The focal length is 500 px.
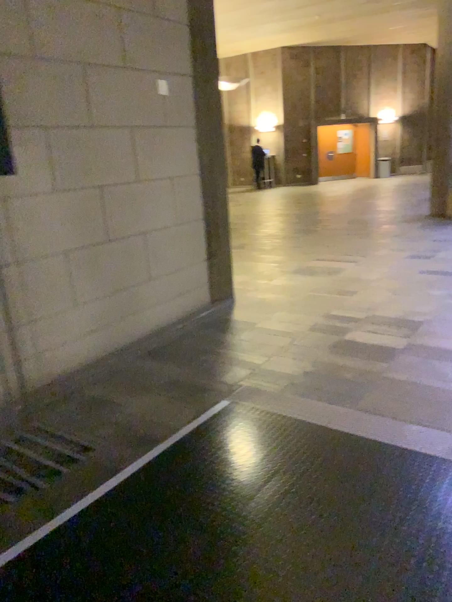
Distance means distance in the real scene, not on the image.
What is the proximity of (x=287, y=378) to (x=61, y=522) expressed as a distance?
5.58ft

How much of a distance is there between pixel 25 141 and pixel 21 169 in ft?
0.58

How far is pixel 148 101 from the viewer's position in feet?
12.8

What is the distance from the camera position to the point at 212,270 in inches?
189

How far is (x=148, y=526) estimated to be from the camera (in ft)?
6.27

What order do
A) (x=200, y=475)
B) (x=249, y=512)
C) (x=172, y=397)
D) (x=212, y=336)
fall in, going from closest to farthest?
1. (x=249, y=512)
2. (x=200, y=475)
3. (x=172, y=397)
4. (x=212, y=336)

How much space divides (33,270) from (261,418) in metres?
1.72

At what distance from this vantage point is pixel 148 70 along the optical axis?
387 centimetres

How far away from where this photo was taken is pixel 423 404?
2.78 metres

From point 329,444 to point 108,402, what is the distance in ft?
4.56

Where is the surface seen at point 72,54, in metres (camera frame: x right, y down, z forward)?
(-1.00, -1.58, 3.28)

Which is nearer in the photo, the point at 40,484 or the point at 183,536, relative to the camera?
the point at 183,536

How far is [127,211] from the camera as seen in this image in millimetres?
3859

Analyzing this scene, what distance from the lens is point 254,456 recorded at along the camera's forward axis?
2.37 meters

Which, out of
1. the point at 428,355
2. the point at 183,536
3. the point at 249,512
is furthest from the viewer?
the point at 428,355

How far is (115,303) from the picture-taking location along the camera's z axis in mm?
3863

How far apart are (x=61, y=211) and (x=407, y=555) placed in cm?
278

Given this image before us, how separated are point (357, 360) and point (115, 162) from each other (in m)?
2.26

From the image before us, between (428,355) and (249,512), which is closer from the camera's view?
(249,512)

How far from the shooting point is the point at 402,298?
181 inches

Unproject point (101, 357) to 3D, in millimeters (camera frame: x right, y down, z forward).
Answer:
(-919, 469, 3705)

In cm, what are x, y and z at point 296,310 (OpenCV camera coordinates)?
(65, 15, 455)

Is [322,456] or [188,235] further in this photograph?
[188,235]
